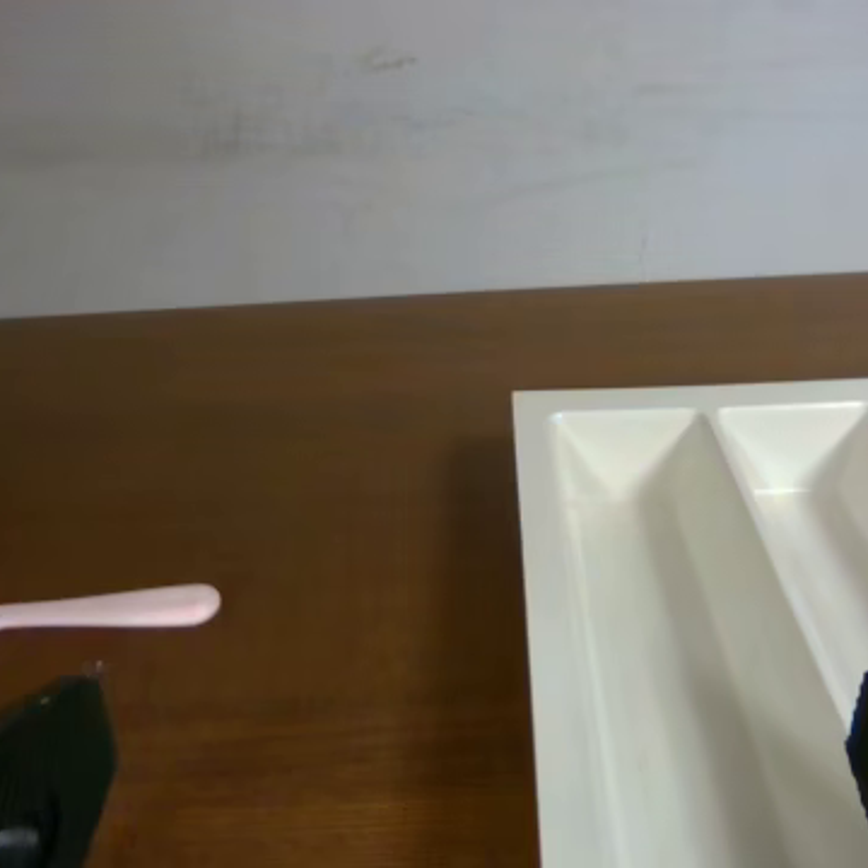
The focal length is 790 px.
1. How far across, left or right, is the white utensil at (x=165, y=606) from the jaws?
14.1 centimetres to the left.
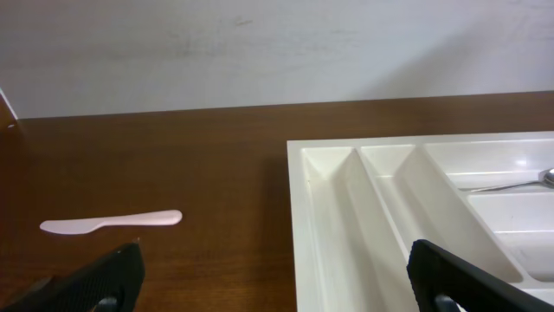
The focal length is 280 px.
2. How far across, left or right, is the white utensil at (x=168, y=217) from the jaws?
13.3 centimetres to the left.
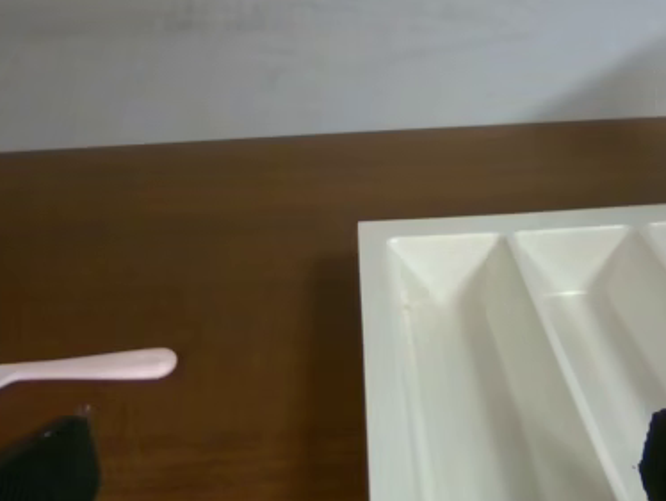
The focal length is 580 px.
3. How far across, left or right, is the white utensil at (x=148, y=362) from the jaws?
13.4 centimetres to the left.
